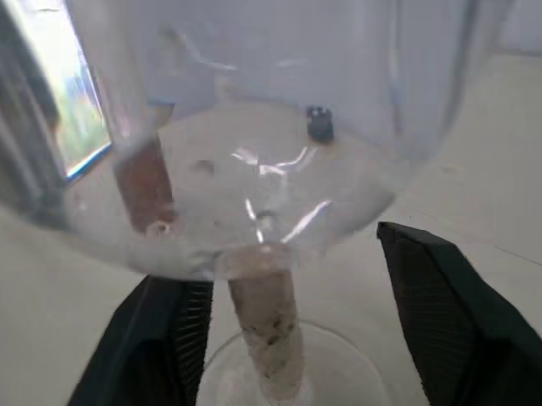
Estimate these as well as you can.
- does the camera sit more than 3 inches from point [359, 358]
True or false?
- True
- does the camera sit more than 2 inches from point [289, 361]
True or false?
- True
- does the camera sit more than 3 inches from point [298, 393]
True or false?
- True
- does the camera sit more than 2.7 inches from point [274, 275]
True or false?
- True
